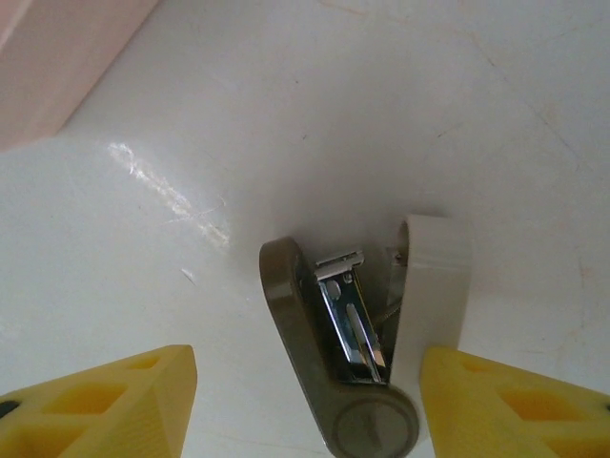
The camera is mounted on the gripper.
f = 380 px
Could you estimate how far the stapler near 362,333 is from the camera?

Approximately 9.7 centimetres.

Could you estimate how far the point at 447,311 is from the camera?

Approximately 8.8 centimetres.

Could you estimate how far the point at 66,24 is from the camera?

Approximately 7.3 centimetres.

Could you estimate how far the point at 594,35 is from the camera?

Approximately 8.6 centimetres.

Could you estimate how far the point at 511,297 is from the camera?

Approximately 10.9 centimetres.

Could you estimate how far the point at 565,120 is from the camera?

Approximately 9.2 centimetres.

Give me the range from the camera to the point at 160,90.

Approximately 10.4 centimetres.

